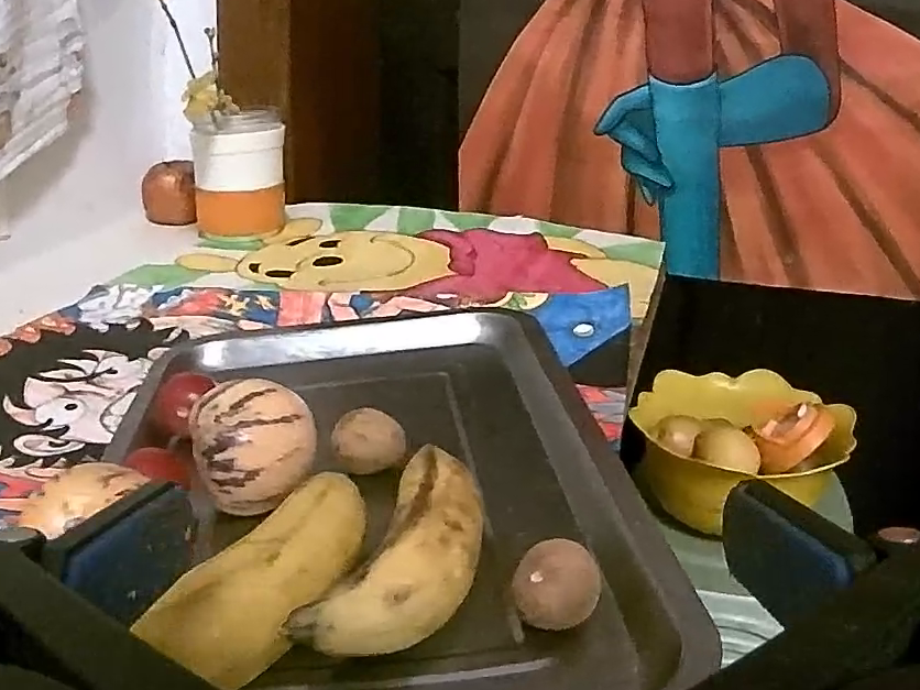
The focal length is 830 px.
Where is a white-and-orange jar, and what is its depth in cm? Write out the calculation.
Location: (237, 181)
Edge pixels: (193, 171), (283, 169)
Size in the image = sqrt((283 - 193)^2 + (171 - 169)^2) = 90 px
Real size ≈ 7.6 cm
Depth = focal length * real size / size in the image = 830 * 7.6 / 90 = 70.1 cm
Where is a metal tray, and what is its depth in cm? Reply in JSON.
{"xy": [559, 412], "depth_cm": 34.2}
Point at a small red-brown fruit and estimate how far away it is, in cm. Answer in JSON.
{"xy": [168, 192], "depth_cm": 71.1}
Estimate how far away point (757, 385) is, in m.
0.792
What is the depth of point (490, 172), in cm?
92.3
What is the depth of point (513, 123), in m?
0.897
